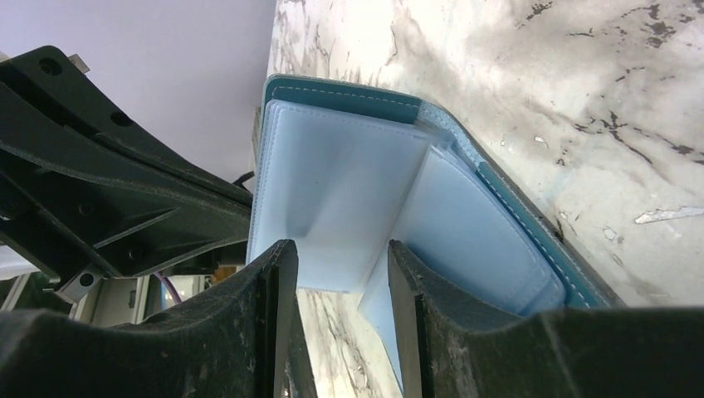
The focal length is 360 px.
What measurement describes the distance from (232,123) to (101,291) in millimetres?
2534

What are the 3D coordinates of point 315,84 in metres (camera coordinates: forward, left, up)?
(0.123, 0.013, 0.040)

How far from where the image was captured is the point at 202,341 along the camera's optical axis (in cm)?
6.2

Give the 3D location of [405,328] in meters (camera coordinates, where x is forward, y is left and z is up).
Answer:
(0.105, -0.015, -0.037)

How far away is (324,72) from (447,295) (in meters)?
0.238

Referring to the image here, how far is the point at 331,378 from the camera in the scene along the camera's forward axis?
252 mm

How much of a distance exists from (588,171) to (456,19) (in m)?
0.079

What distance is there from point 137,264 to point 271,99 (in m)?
0.117

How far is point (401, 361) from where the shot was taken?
0.118m

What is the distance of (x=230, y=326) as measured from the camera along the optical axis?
74 millimetres

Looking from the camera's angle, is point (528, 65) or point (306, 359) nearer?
point (528, 65)

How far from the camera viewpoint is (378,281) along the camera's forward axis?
0.168 m

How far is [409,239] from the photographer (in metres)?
0.141

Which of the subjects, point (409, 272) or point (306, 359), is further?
point (306, 359)

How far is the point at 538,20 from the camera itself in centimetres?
10.0

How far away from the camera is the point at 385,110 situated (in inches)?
5.15

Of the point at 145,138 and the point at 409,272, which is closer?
the point at 409,272

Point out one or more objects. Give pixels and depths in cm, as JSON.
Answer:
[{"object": "pale inner pocket panel", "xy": [339, 182], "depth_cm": 13.6}]
